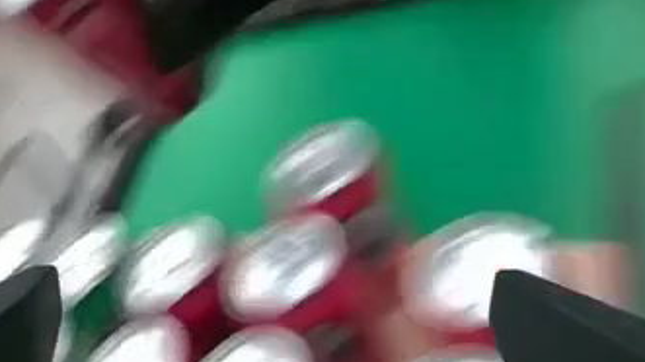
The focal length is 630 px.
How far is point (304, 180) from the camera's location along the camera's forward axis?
13.96 inches

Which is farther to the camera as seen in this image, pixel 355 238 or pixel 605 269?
pixel 605 269

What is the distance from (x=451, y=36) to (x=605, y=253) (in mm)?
309

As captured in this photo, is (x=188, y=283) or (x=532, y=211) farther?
(x=532, y=211)

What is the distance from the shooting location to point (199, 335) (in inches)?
13.22

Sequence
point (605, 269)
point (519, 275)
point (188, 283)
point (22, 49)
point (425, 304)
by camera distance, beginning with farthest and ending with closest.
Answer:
point (22, 49)
point (605, 269)
point (188, 283)
point (425, 304)
point (519, 275)

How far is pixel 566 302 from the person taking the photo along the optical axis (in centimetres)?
9.5

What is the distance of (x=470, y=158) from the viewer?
54.9 centimetres

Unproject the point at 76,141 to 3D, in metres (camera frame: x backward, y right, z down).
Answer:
(-2.261, -0.921, -0.150)

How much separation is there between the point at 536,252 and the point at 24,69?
2.936 metres

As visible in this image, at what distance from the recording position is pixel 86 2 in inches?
10.61

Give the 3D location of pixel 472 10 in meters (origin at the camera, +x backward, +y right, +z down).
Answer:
(-0.666, 0.147, -0.171)

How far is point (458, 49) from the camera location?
636 millimetres

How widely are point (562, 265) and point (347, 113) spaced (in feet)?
0.897

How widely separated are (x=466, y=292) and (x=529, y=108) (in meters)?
0.322

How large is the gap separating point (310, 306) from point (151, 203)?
37.3cm

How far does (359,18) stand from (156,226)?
0.323 metres

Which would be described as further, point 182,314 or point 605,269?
point 605,269

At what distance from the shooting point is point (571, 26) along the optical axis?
1.995 feet

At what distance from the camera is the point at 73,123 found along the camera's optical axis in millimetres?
2346

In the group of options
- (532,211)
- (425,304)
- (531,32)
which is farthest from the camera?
(531,32)

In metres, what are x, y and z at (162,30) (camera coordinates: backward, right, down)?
(-0.295, -0.077, -0.073)

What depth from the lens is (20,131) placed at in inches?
95.99
